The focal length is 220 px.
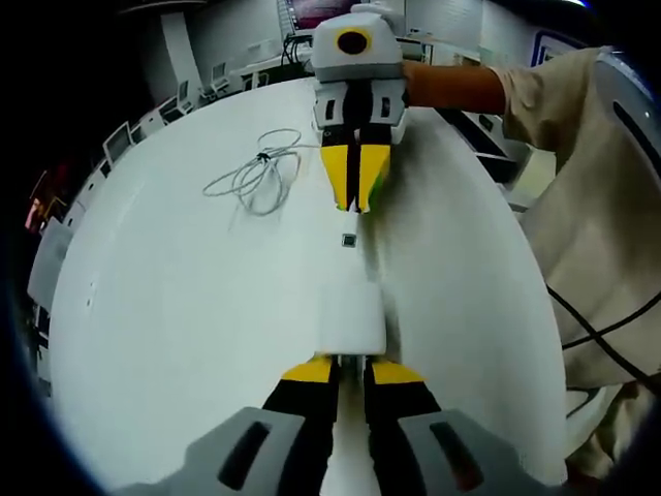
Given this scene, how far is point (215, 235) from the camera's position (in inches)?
7.43

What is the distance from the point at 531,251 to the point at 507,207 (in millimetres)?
57

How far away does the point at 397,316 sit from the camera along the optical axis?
141mm

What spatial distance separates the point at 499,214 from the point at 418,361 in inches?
6.54

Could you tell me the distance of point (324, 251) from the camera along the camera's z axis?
17.1cm

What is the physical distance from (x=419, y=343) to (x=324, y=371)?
0.236 ft

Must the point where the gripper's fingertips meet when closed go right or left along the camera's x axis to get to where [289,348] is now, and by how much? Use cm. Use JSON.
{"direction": "left", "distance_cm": 3.6}

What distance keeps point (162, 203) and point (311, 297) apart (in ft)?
0.936

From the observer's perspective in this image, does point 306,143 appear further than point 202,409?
Yes

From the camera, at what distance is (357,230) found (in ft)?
0.587

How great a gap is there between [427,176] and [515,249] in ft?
0.393

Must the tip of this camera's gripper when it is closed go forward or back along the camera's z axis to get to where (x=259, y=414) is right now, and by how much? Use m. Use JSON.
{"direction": "back", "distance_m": 0.071}

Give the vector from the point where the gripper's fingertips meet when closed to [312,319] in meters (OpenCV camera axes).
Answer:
(-0.021, -0.007, 0.019)

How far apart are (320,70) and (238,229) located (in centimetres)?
17.1

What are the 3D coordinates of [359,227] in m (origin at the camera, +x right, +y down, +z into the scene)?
(0.011, -0.023, 0.180)

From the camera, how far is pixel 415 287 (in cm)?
15.0

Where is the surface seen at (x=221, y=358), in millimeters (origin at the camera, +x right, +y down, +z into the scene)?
(-93, 76, 129)

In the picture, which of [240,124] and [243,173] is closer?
[243,173]

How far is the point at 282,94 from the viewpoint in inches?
16.25

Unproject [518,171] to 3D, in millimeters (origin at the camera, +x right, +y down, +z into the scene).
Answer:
(415, -204, 375)

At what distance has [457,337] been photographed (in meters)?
0.129

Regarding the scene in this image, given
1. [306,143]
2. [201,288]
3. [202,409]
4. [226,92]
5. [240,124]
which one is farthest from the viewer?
[226,92]

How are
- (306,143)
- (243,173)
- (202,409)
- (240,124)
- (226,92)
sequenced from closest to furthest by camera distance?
1. (202,409)
2. (243,173)
3. (306,143)
4. (240,124)
5. (226,92)

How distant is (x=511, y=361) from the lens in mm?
113

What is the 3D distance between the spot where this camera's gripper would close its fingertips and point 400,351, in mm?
39

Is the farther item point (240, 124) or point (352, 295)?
point (240, 124)

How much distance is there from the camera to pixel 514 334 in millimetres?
123
